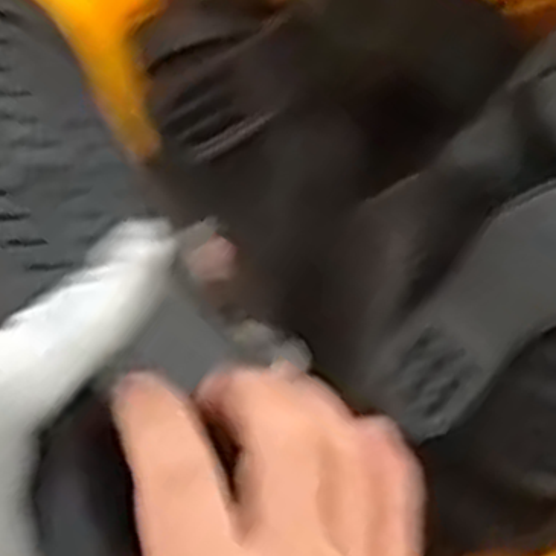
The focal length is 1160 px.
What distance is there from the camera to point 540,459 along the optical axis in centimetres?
69.8

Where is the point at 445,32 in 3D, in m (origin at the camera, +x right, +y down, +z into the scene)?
(0.114, -0.167, 0.771)

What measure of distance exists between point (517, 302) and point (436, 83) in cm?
17.7

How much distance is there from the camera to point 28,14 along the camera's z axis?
41.1 cm

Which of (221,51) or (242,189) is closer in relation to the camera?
(221,51)

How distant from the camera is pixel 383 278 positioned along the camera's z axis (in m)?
0.687

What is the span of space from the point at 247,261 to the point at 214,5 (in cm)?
18.9

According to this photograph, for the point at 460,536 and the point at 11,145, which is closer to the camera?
the point at 11,145

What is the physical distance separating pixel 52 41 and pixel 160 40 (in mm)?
281

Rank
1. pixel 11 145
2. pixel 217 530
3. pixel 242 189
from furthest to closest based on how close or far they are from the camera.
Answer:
pixel 242 189 > pixel 11 145 > pixel 217 530

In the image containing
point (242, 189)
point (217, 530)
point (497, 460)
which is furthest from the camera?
point (242, 189)

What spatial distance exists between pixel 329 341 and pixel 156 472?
1.196 feet

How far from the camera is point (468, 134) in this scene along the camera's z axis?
2.646 feet

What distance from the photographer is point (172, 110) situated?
0.702 meters

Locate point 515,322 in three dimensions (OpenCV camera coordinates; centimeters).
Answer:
(14.7, 2.8, 71.4)

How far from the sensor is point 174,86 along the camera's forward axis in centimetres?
69.9

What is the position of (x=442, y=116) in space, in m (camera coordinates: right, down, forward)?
(0.118, -0.116, 0.822)

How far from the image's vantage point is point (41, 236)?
0.382 metres

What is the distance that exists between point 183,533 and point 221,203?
18.23 inches

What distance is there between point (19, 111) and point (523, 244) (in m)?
0.411

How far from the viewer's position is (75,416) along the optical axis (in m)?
0.354

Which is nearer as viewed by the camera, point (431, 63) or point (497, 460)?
point (497, 460)

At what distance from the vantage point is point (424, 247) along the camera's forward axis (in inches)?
27.99
